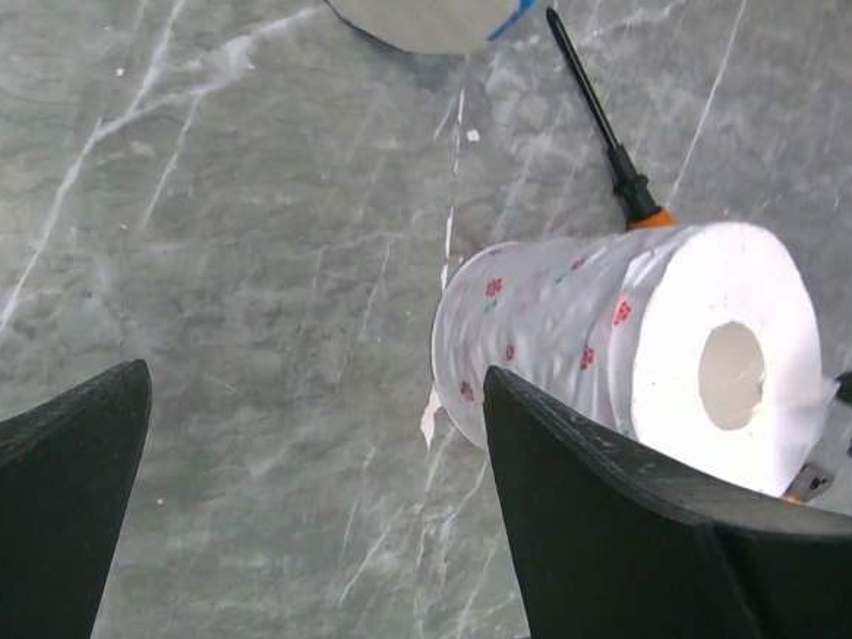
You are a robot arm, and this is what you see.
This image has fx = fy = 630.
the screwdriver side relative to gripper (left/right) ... right
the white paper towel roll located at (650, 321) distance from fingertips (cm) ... 11.8
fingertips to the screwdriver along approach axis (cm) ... 18.3
